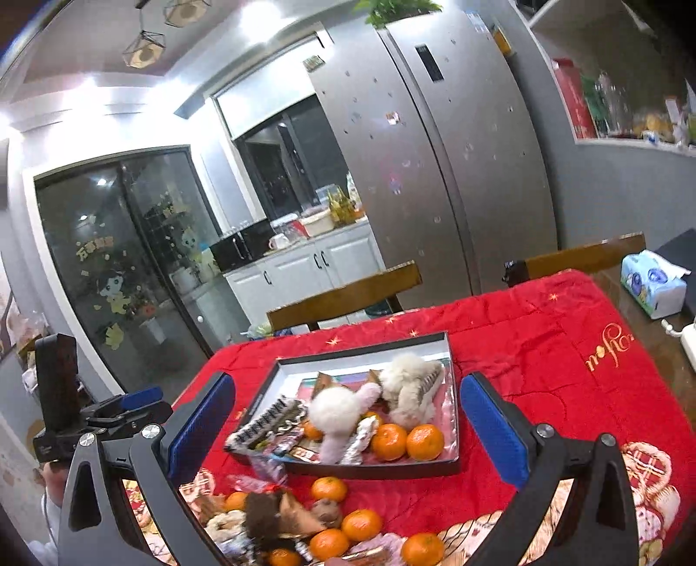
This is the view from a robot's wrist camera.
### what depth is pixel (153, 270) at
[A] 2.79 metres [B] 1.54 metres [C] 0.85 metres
B

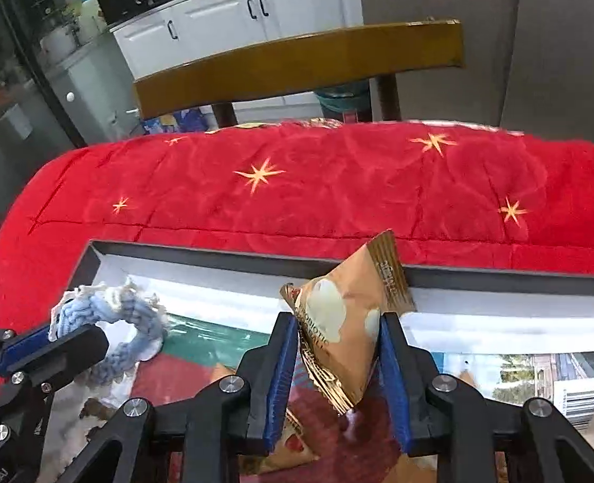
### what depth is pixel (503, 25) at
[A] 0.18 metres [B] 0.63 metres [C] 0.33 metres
B

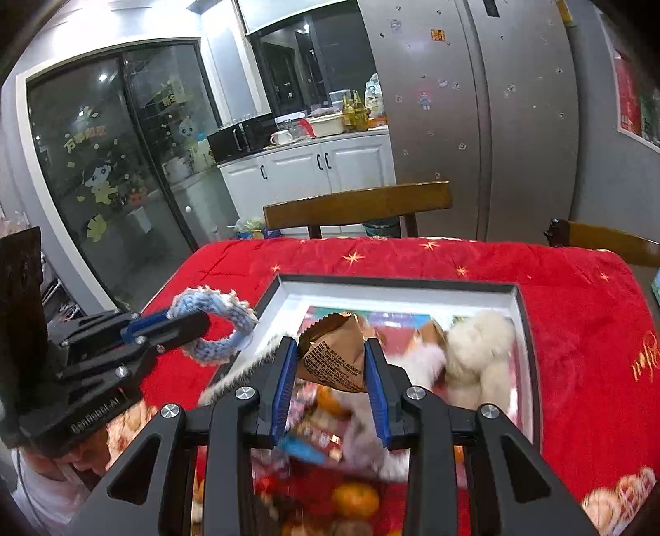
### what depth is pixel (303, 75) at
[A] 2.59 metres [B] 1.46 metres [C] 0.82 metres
B

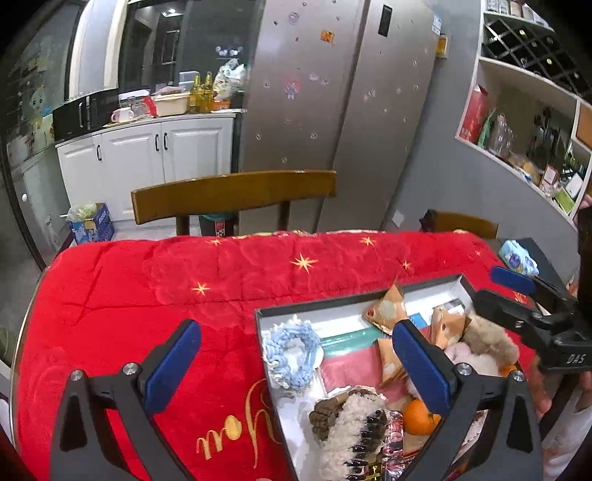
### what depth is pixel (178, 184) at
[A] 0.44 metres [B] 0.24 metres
A

